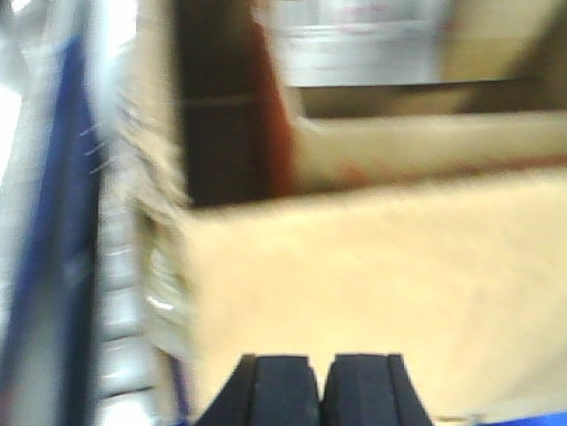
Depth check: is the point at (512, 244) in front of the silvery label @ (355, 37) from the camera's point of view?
yes

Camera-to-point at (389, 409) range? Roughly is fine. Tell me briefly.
Around 89 mm.

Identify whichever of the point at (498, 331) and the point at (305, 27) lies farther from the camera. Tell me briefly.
The point at (305, 27) is the farther one.

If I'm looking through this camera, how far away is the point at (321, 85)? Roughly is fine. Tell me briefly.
Its depth is about 375 mm.

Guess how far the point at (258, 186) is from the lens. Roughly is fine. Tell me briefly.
The camera is 407 mm from the point at (258, 186).

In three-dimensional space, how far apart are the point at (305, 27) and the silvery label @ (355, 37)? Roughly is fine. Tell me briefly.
30 mm or so.

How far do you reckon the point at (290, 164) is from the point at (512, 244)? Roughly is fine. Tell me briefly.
Roughly 100 mm.

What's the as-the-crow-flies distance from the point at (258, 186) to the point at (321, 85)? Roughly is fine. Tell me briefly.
It's about 77 mm.

